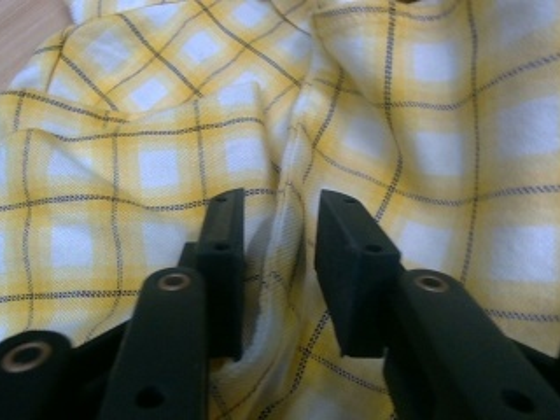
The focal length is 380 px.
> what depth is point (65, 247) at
It's about 113 millimeters away.
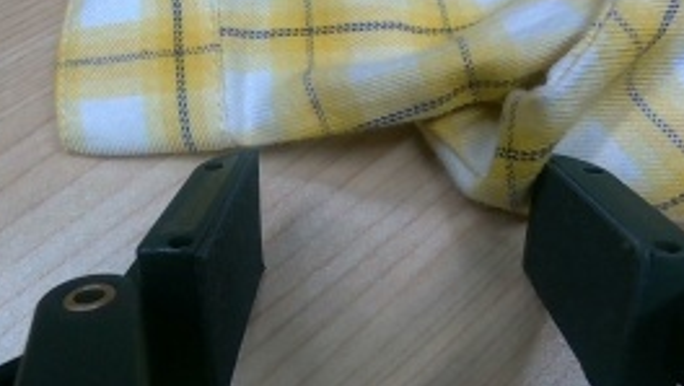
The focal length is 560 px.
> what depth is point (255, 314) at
It's about 102 millimeters away.
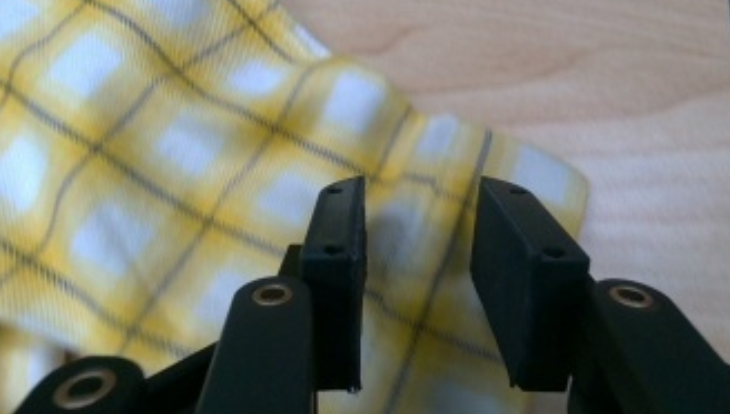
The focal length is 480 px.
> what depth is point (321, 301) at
It's about 76 millimeters away.
